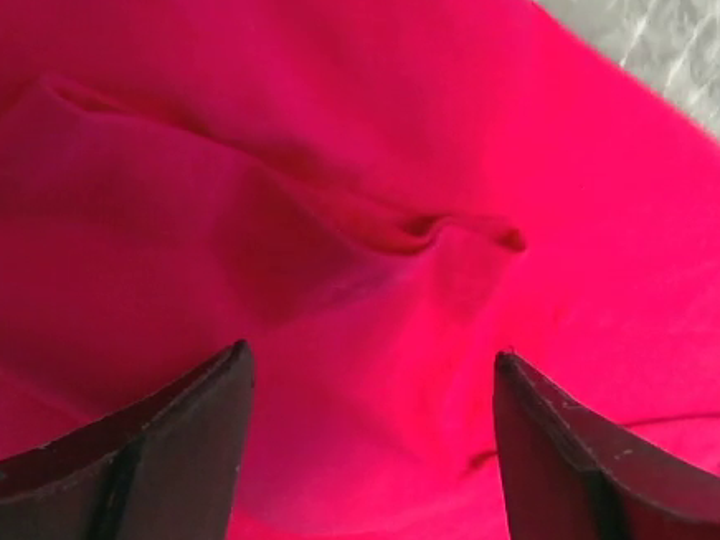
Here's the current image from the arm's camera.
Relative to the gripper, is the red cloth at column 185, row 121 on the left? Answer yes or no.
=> Yes.
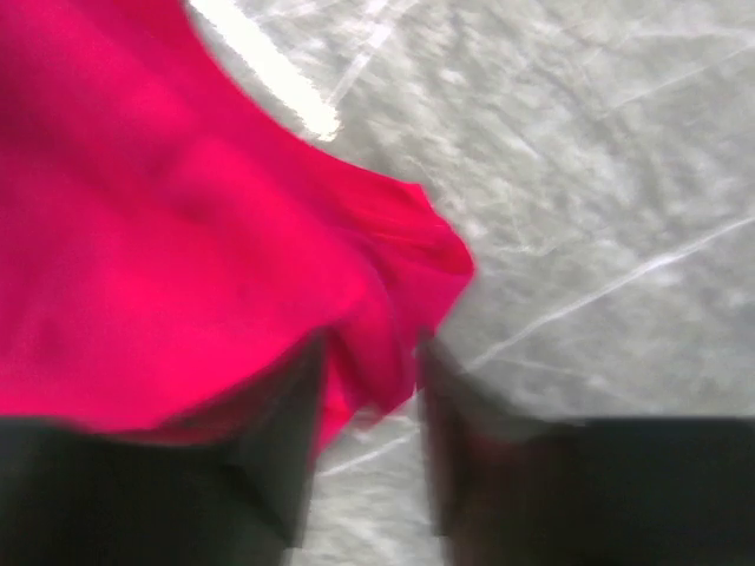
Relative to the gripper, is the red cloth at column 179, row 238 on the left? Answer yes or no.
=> Yes.
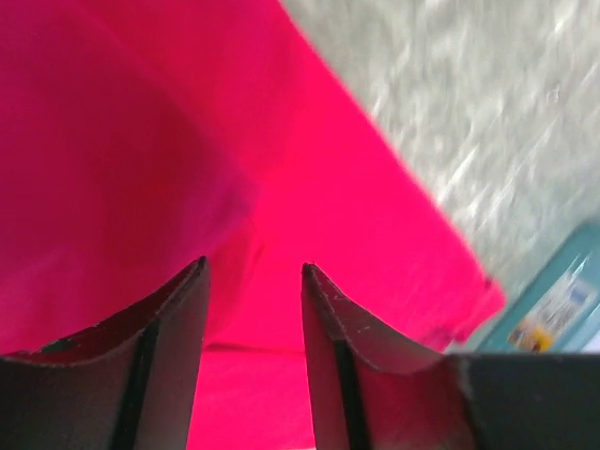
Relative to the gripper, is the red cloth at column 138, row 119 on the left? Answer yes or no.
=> Yes.
